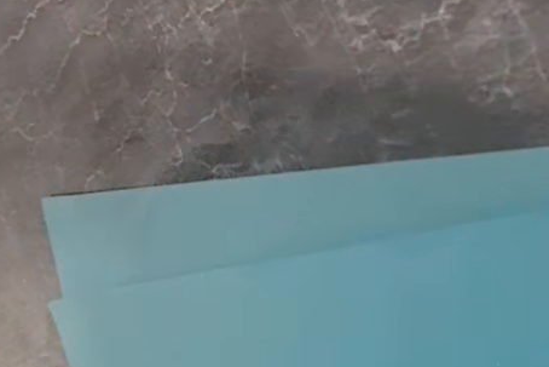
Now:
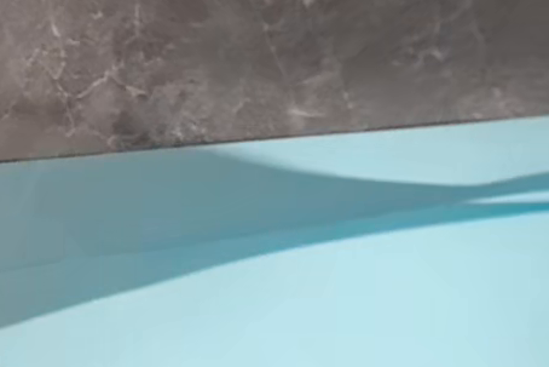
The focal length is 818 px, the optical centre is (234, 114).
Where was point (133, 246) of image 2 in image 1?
[234, 260]
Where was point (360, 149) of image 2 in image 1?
[441, 171]
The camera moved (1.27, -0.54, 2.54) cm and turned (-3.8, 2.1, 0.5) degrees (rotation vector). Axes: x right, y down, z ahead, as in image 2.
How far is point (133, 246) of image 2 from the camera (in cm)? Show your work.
Same point in image 1: (234, 260)
Lens distortion: small, but non-square pixels can throw off triangulation
Depth ~ 15.4 cm
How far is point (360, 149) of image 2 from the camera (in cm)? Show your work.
Same point in image 1: (441, 171)
Lens distortion: small
Corrected for the turn = (441, 171) rotated by (3.8, -2.1, -0.5) degrees = (409, 115)
Shift in x = 409 - 360 = 49 px
Pixels from centre = 409 - 234 = 175 px
Depth = (focal length * move right - pixels from centre * move ahead) / shift = (818 * 1.27 - 175 * 2.54) / 49 = (1038.86 - 444.5) / 49 = 594.36 / 49 = 12.1 cm
